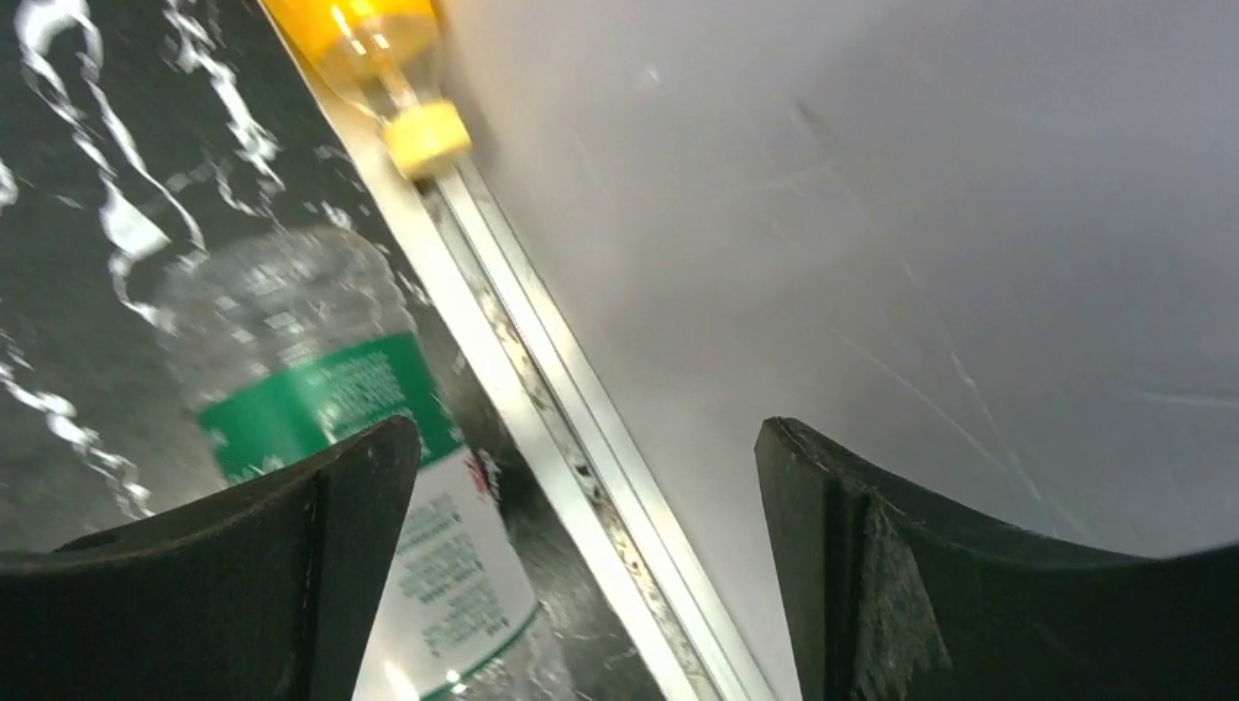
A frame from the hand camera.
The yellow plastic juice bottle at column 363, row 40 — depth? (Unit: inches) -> Approx. 8.5 in.
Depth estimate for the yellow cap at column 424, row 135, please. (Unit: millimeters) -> Approx. 229 mm.
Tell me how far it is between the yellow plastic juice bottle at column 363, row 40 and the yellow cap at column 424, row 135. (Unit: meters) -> Approx. 0.036 m.
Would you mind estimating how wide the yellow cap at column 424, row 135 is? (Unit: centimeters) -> Approx. 2.9 cm.
